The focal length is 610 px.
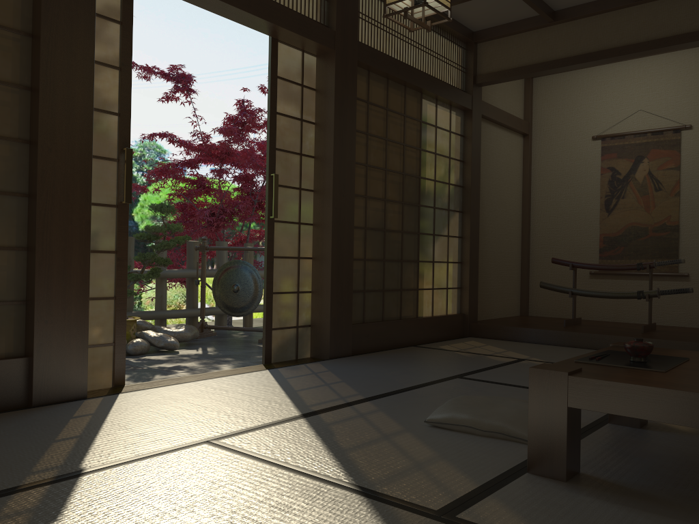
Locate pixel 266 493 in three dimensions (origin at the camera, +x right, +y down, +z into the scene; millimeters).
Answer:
(-244, 681, 1780)

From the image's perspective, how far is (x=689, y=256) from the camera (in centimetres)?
598

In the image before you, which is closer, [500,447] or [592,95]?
[500,447]

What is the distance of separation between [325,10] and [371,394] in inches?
111

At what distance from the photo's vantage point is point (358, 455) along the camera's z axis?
2154 millimetres

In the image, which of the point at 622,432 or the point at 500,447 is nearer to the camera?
the point at 500,447

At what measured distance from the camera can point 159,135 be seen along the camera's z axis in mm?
7865

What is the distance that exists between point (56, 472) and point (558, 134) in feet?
20.6

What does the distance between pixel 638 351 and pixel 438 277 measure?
350cm

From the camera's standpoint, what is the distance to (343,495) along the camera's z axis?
1775 millimetres

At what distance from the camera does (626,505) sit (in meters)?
1.75

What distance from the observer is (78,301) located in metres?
2.93

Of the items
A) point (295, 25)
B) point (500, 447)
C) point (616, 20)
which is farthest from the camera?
point (616, 20)

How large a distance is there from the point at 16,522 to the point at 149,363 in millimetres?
3172

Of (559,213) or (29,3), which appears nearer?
(29,3)

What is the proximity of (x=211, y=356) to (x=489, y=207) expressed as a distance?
3.26m

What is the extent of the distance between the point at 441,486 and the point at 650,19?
15.3 feet

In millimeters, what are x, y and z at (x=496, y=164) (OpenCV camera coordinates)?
(1581, -1053, 6505)

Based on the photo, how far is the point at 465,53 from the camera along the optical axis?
599 centimetres

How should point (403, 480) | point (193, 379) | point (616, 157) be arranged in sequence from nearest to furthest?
point (403, 480)
point (193, 379)
point (616, 157)

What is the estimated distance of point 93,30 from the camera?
9.75 feet

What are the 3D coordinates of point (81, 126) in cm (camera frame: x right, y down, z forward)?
(-130, -66, 293)

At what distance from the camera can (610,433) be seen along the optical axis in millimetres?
2508
